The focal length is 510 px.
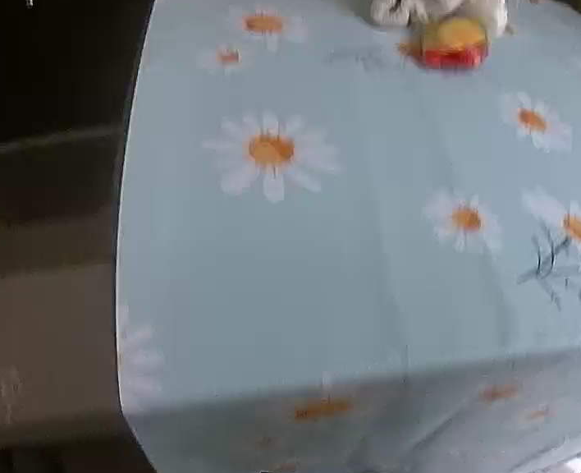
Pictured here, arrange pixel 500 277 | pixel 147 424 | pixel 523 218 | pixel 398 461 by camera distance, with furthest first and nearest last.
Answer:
pixel 398 461 > pixel 523 218 > pixel 500 277 > pixel 147 424

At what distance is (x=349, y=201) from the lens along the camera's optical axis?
9.44 inches

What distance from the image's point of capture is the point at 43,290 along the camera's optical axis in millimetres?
195

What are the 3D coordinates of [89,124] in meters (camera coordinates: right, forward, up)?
(-0.222, 0.513, 0.128)

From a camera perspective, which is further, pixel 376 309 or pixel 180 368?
pixel 376 309

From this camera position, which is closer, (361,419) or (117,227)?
(117,227)

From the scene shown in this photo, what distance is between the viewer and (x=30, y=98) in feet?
1.541

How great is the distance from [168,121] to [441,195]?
0.147m

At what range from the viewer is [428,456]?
14.58 inches

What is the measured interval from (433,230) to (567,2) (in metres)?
0.484

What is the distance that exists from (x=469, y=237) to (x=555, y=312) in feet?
0.184

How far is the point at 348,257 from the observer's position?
220 mm

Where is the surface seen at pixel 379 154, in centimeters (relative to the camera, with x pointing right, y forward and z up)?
(4.5, 26.5, 4.4)

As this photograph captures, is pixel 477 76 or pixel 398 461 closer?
pixel 477 76

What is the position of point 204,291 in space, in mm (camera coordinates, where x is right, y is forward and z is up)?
(-34, 200, -20)

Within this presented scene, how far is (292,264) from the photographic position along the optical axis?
0.700 ft

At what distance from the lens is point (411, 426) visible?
272mm

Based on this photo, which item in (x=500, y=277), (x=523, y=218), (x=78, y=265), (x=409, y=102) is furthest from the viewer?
(x=409, y=102)

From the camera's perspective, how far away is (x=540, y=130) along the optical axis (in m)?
0.311

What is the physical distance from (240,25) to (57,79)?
24.1 cm

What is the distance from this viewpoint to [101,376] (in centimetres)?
17.6

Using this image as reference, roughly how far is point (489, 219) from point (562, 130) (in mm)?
131

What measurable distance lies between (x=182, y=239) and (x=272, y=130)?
0.083m
